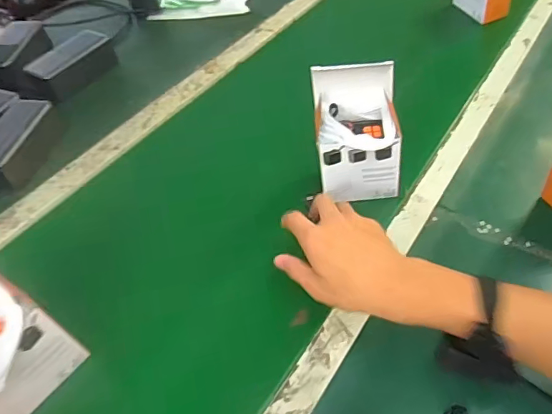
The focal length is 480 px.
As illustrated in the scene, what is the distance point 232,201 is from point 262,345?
179 millimetres

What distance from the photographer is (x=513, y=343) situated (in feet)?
1.23

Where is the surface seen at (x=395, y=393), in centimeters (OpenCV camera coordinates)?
(11.8, 18.0, 46.4)

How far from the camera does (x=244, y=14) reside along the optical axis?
3.027 ft

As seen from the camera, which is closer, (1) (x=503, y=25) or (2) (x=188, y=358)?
(2) (x=188, y=358)

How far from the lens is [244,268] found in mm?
619

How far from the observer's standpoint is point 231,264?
618mm

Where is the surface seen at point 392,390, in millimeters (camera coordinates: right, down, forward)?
(116, 177, 466)

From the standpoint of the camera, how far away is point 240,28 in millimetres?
917

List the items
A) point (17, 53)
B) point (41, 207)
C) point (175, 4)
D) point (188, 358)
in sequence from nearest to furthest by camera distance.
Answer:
point (188, 358)
point (41, 207)
point (17, 53)
point (175, 4)

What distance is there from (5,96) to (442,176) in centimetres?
63.0

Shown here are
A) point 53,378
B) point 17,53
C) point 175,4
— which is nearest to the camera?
point 53,378

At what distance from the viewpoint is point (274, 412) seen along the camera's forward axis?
0.47 meters

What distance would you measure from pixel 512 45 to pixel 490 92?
15.1 centimetres

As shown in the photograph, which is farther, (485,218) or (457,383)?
(485,218)

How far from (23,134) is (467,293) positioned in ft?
2.00

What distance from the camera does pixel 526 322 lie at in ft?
1.20

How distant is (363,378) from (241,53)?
594 mm

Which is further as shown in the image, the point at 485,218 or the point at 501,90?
the point at 501,90

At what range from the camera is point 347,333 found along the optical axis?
1.650 feet

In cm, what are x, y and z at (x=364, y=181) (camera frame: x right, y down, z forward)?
(11.4, -3.3, 59.4)

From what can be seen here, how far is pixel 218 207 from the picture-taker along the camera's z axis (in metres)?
0.63

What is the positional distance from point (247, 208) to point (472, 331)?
0.33m
